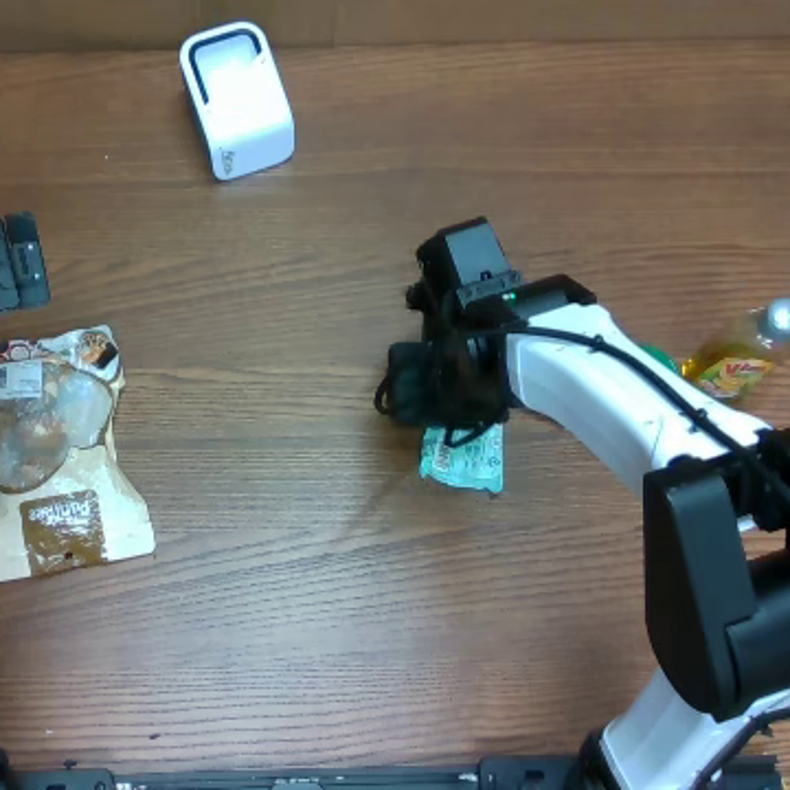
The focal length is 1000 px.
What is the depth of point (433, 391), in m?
0.803
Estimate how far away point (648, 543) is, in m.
0.495
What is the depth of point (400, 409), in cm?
81.6
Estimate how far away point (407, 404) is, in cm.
81.8
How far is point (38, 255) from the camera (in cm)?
72.3
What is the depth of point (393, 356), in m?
0.826
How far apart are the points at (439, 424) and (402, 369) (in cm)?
5.5
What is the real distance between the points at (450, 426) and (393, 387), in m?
0.062
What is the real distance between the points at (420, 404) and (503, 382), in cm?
16.3
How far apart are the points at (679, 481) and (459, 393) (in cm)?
31.1
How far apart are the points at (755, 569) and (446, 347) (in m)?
0.333
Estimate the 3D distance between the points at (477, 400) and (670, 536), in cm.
31.8
